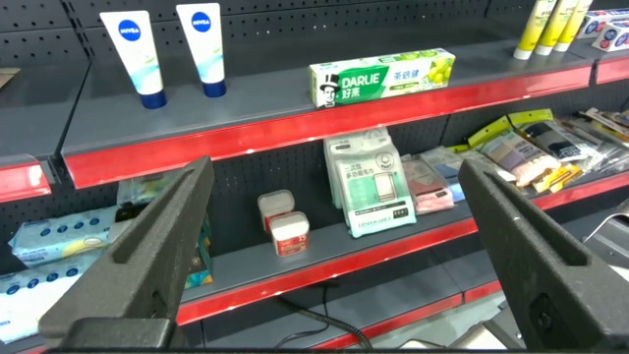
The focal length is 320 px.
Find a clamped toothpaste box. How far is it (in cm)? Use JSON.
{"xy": [49, 240], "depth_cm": 69.6}
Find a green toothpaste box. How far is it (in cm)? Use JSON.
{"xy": [359, 80], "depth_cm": 45.7}
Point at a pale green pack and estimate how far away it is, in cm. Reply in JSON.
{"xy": [378, 210], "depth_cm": 81.6}
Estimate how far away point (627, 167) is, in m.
1.02
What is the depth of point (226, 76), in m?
0.55
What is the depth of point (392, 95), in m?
0.49
